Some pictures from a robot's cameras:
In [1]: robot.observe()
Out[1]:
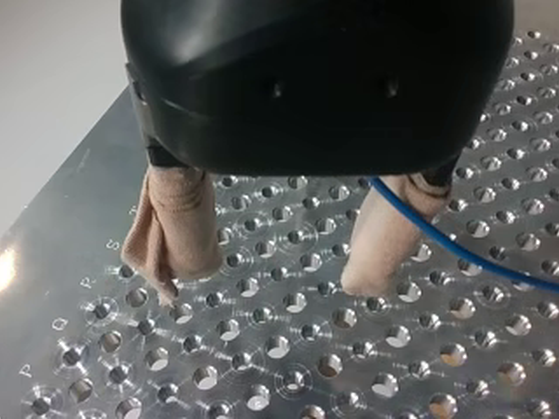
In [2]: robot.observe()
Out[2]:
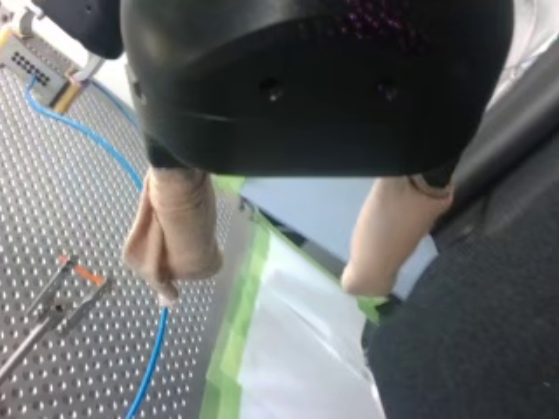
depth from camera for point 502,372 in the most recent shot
It's 78.0 cm away.

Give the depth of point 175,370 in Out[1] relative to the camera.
About 19.1 cm from the camera.

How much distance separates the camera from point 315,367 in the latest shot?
It's roughly 79.2 cm from the lens.

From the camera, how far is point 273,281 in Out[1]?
The depth is 21.4 cm.

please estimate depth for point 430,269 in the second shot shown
About 95.7 cm.

